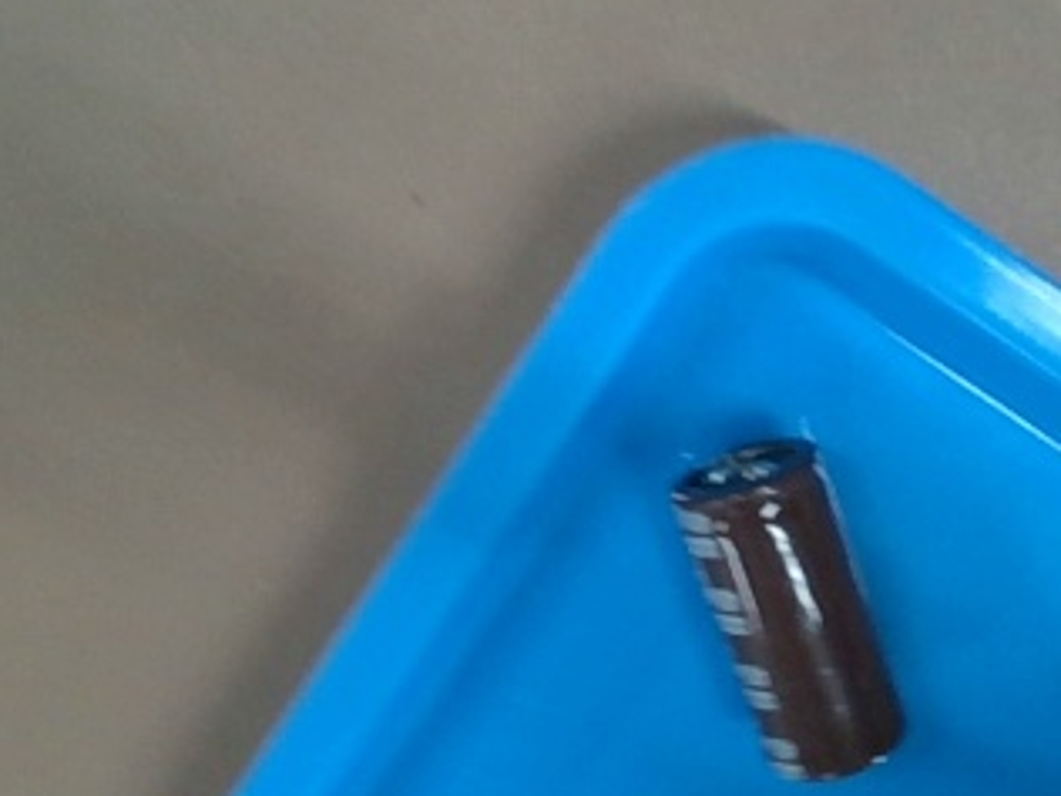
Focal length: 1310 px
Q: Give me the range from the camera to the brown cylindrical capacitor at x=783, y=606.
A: 24.0 centimeters.
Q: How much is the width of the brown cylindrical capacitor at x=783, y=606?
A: 2.7 centimeters.
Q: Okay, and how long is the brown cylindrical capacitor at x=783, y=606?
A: 6.5 centimeters.
